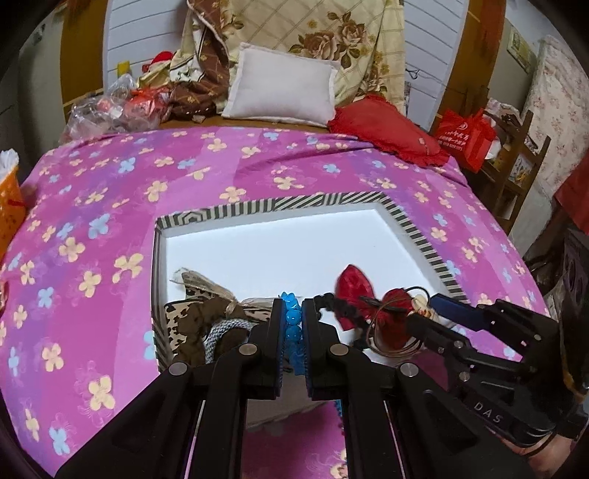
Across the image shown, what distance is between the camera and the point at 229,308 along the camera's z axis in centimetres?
18.1

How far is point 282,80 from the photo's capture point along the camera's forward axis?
65.1cm

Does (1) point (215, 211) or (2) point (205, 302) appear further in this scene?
(1) point (215, 211)

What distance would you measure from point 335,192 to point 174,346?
333mm

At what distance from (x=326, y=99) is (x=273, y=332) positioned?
861 mm

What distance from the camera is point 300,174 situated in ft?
1.304

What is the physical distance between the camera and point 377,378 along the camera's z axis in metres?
0.062

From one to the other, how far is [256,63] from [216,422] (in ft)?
3.139

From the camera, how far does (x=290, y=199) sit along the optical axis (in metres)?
0.283

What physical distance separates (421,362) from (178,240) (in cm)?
31.4

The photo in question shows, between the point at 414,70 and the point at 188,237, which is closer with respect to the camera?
the point at 188,237

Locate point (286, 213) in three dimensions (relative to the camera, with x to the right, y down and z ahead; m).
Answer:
(-0.011, -0.045, 0.296)

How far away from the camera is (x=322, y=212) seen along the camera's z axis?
319 mm

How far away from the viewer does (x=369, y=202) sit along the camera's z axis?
337 mm

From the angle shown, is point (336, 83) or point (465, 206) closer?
point (465, 206)

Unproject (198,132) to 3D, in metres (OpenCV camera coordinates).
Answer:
(-0.242, -0.288, 0.477)

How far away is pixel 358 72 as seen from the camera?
2.279ft

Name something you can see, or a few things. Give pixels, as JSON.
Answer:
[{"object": "blue beaded bracelet", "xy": [293, 322]}]
